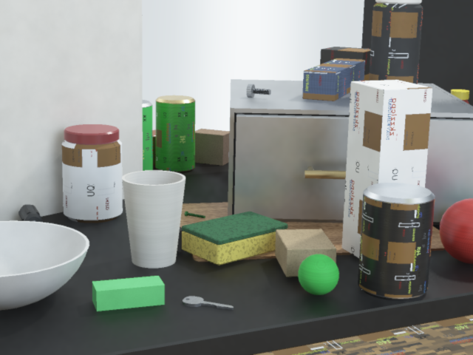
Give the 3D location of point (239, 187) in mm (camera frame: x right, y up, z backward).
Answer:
(3, -13, -1121)

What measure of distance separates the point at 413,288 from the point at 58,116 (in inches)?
21.01

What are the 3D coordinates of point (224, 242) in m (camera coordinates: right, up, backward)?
(-0.014, -0.073, -0.966)

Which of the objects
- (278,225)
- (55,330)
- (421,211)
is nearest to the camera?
(55,330)

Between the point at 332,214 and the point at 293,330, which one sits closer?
the point at 293,330

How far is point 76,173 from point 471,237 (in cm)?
50.1

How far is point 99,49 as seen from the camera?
116.9 cm

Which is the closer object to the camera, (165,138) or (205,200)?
(205,200)

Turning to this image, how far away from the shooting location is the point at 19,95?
109.5 centimetres

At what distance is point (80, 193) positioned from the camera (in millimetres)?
1113

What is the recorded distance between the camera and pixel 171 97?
4.639ft

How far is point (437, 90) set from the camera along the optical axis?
1.321 m

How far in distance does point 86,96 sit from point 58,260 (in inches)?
12.69

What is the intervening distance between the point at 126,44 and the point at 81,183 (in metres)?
0.220

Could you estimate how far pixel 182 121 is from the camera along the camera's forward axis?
4.555 ft

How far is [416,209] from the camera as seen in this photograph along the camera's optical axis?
0.860m

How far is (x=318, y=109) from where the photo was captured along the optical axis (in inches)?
43.96

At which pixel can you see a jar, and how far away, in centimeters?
[92,173], 110.6 centimeters
